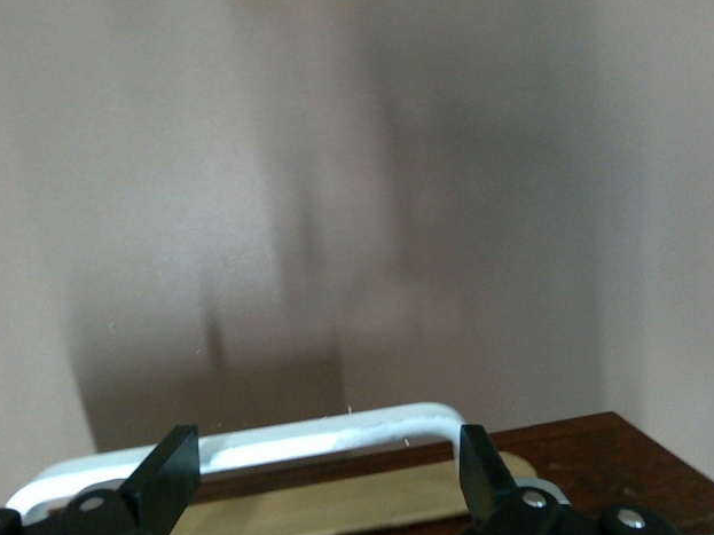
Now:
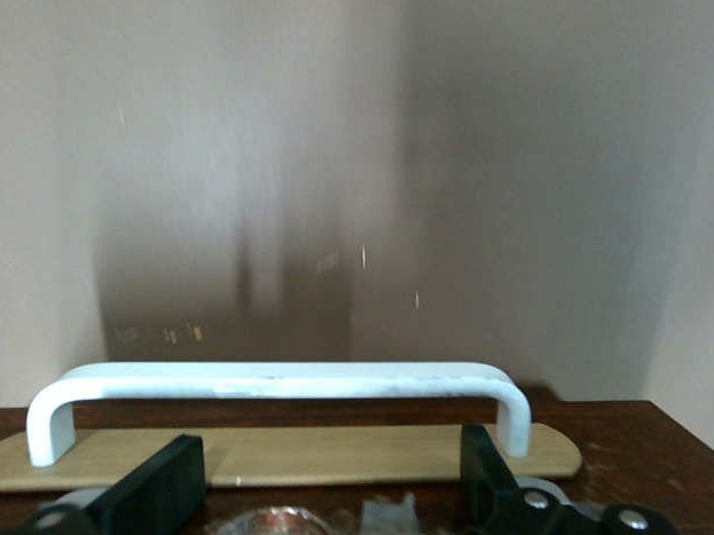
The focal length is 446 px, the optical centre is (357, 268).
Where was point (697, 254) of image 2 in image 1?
[662, 361]
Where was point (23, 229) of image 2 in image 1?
[34, 441]
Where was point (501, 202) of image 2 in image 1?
[468, 346]
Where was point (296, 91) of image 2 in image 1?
[264, 284]
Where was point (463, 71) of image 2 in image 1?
[412, 243]
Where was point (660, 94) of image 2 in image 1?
[595, 231]
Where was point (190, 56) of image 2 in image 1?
[167, 271]
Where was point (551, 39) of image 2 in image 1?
[487, 203]
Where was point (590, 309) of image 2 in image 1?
hidden
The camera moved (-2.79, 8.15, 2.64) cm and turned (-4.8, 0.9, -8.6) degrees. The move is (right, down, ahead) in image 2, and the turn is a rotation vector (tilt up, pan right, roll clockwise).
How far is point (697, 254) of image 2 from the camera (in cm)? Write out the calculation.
Same point in image 1: (662, 361)
Lens distortion: small
Without the rotation = (662, 361) rotated by (4.8, -0.9, 8.6) degrees = (633, 365)
Disparity in y = 365 − 254 = 111 px
Pixels from centre = 365 − 268 = 97 px
Depth = (focal length × move down − pixels from centre × move ahead) / disparity = (446 × 8.15 − 97 × 2.64) / 111 = (3634.9 − 256.08) / 111 = 3378.82 / 111 = 30.4 cm
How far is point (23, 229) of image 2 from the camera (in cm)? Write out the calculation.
Same point in image 1: (34, 441)
Lens distortion: small
Without the rotation = (34, 441) rotated by (4.8, -0.9, 8.6) degrees = (12, 352)
Disparity in y = 352 − 229 = 123 px
Pixels from centre = 352 − 268 = 84 px
Depth = (focal length × move down − pixels from centre × move ahead) / disparity = (446 × 8.15 − 84 × 2.64) / 123 = (3634.9 − 221.76) / 123 = 3413.14 / 123 = 27.7 cm
